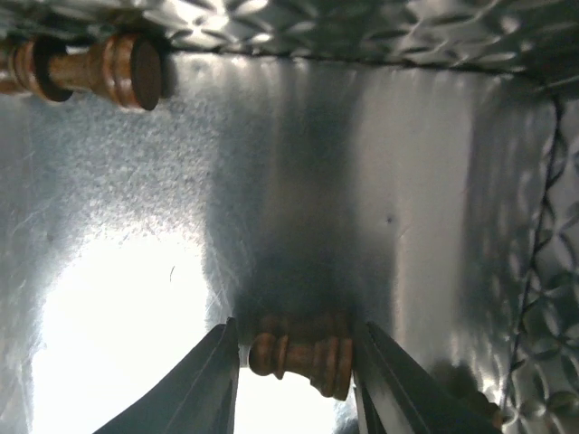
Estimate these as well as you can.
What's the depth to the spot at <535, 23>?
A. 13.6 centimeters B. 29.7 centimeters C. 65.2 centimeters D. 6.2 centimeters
D
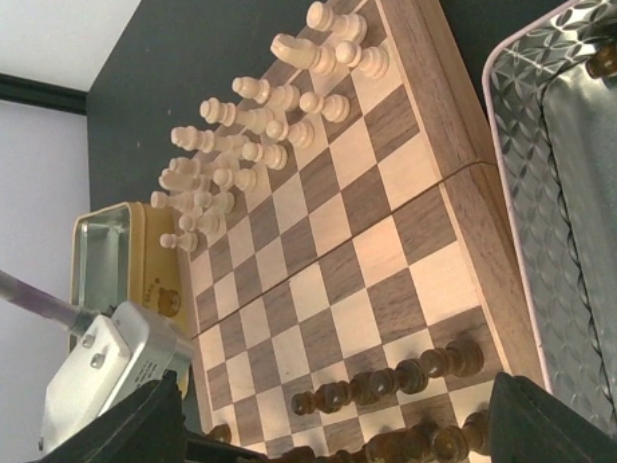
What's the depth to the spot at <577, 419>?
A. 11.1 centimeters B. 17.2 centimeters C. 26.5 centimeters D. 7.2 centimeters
D
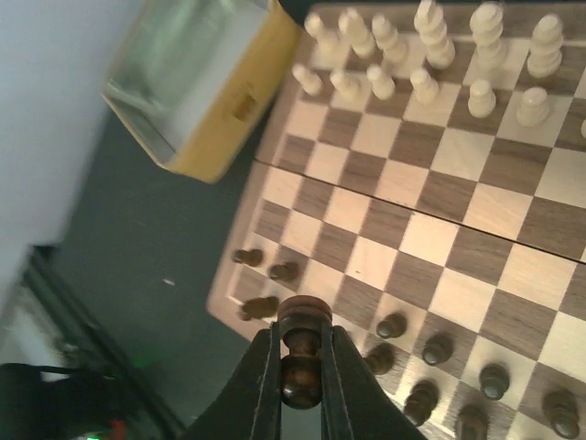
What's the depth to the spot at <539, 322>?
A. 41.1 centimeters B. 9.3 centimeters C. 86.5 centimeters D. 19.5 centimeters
D
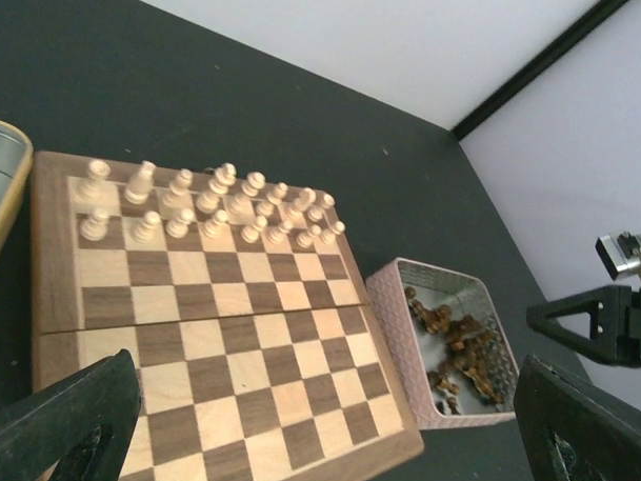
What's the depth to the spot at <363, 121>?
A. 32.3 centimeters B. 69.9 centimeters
B
